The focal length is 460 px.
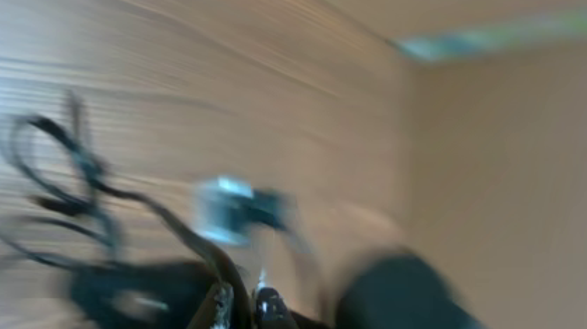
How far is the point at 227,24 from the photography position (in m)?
0.680

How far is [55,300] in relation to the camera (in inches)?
19.13

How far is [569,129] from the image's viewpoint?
35.44 inches

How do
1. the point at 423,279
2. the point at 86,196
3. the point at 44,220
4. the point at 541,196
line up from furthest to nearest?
the point at 541,196
the point at 86,196
the point at 44,220
the point at 423,279

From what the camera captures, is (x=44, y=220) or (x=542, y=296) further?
(x=542, y=296)

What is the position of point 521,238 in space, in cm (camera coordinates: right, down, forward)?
(43.7, 14.2, 92.2)

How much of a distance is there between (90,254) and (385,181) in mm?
684

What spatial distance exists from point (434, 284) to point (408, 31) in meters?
0.845

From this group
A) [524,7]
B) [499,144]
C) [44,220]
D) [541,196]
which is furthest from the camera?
[499,144]

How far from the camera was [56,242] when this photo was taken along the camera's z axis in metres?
0.487

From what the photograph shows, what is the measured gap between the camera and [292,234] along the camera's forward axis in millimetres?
792

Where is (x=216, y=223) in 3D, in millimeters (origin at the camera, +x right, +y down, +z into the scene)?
(-47, 35, 272)

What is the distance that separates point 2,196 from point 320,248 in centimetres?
54.8

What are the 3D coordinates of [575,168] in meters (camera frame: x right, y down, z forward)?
(0.516, 0.006, 0.884)

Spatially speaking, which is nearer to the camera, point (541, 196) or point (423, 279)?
point (423, 279)

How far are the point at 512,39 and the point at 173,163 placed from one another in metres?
0.779

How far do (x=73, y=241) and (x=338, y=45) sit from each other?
613 mm

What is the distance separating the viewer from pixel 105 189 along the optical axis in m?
0.531

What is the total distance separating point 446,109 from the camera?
1057mm

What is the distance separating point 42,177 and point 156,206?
0.150 m

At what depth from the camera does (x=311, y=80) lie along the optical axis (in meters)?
0.836

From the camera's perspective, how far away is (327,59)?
2.855 feet

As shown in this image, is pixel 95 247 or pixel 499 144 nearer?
pixel 95 247
